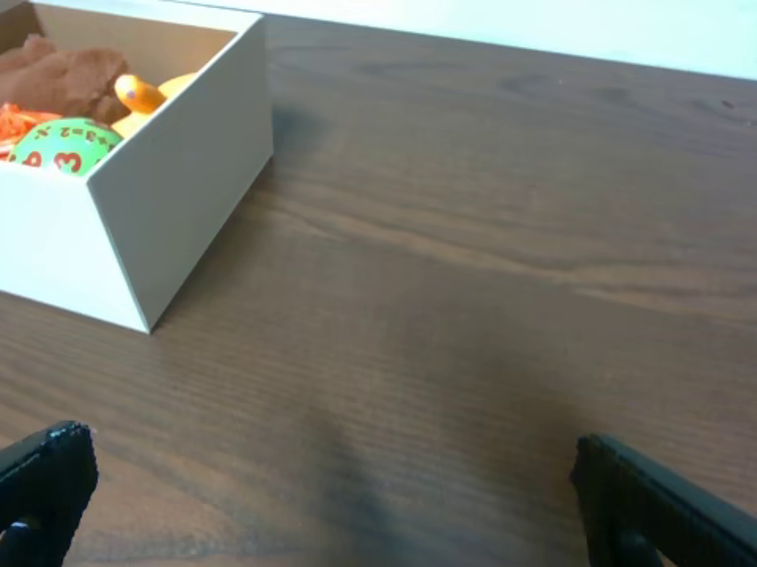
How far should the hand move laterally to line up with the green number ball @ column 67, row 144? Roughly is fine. For the green number ball @ column 67, row 144: 12 centimeters to the left.
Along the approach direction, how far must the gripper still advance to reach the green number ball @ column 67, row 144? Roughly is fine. It's 16 centimeters.
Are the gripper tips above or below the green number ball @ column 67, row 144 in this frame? In the frame, the gripper tips are below the green number ball @ column 67, row 144.
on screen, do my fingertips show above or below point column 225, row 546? In the photo, the fingertips are above point column 225, row 546.
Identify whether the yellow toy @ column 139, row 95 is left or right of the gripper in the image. From what I can see, left.
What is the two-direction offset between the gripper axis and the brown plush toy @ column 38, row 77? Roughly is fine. The alignment correction needed for the brown plush toy @ column 38, row 77 in the tool frame is 17 centimeters to the left and 6 centimeters up.
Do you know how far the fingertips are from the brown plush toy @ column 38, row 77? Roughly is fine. Approximately 31 centimeters.
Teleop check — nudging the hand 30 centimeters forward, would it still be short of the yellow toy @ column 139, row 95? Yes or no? No.
